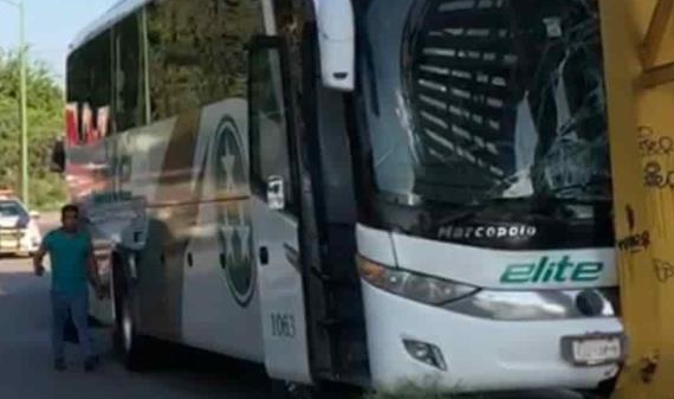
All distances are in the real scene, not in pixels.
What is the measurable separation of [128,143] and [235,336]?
4946 mm

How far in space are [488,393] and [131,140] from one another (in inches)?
292

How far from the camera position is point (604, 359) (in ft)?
32.7

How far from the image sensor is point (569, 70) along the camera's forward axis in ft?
34.0

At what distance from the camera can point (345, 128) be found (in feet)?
34.1

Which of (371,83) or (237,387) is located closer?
(371,83)

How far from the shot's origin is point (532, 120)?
1022cm

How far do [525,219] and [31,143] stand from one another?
70503mm

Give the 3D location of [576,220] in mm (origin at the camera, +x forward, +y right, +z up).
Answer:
(10110, 1409, -125)

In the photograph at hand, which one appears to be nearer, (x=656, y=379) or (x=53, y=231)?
(x=656, y=379)

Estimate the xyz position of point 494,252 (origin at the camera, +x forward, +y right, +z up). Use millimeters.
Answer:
(9896, 909, -306)

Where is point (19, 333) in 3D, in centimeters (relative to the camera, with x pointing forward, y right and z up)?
(2377, -438, -184)

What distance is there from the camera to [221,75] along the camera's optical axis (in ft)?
43.8

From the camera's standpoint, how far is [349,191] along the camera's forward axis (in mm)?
10438

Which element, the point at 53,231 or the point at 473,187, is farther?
the point at 53,231

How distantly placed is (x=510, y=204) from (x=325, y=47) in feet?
4.70

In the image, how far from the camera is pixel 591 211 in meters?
10.2

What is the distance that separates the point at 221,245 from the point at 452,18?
3905 mm

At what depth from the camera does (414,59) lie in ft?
33.6

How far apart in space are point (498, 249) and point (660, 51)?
4.76 ft

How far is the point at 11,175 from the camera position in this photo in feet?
262
